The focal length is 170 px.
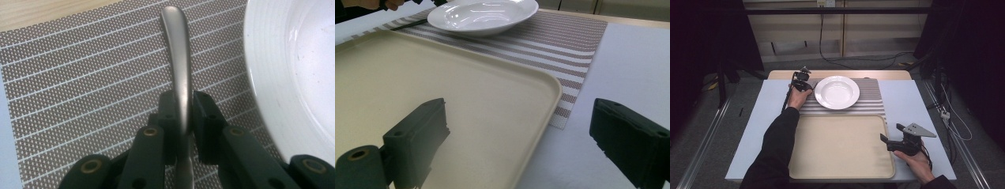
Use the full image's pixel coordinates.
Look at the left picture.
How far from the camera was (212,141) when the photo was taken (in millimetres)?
75

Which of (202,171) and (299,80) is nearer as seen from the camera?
(202,171)

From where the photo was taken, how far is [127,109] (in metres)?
0.110

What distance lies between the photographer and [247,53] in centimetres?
8.5

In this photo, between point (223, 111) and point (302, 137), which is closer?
point (302, 137)

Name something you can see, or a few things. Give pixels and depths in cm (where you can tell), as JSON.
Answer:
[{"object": "white plate", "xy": [293, 71]}, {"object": "striped placemat", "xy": [80, 90], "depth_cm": 11.1}]

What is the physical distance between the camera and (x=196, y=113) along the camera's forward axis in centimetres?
8.7

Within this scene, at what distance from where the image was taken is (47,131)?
10.4 cm

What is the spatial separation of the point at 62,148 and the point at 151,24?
10.1 cm

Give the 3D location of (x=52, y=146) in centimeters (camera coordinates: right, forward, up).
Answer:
(-6.9, 10.2, -3.1)

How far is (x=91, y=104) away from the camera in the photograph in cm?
10.9

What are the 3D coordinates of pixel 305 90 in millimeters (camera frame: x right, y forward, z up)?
(91, 112, 3)

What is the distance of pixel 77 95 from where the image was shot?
11.0cm

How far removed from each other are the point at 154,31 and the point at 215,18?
0.047 m

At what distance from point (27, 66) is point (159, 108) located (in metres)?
0.098

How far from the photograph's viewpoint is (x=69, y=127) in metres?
0.105

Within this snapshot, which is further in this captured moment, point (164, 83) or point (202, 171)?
point (164, 83)

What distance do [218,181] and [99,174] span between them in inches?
2.48
